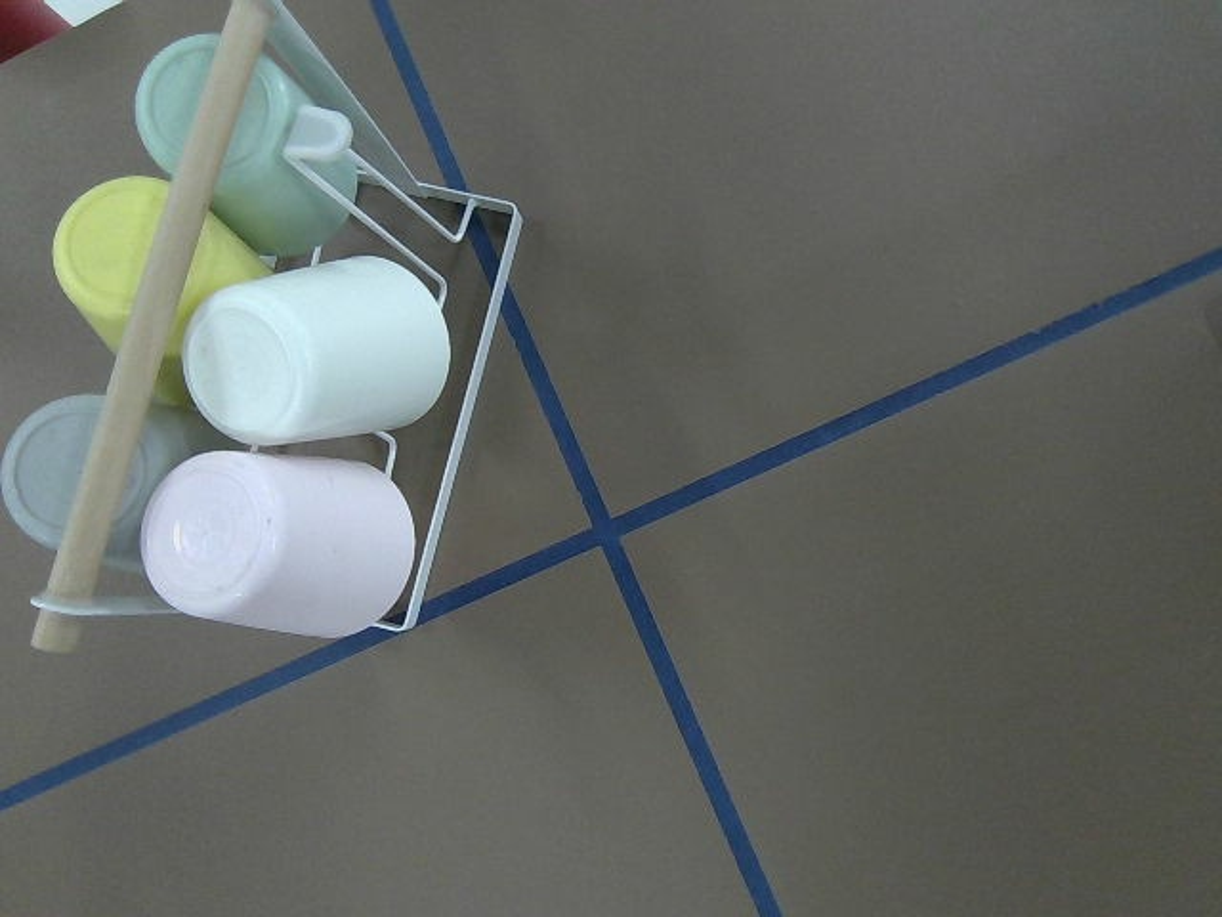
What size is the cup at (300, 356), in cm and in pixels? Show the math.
True span ≈ 10.1 cm
Edges: (186, 378), (445, 329)
Span in the image = √((445 − 186)² + (378 − 329)²) = 264 px
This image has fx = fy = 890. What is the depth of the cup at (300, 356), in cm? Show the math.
Distance from the camera = focal length × true span ÷ span in the image = 890 × 10.1 ÷ 264 = 34.0 cm
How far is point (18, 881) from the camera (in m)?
0.46
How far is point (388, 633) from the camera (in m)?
0.46
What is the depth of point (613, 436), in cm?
45.5
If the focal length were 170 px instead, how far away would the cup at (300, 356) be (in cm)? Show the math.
Distance from the camera = focal length × true span ÷ span in the image = 170 × 10.1 ÷ 264 = 6.5 cm
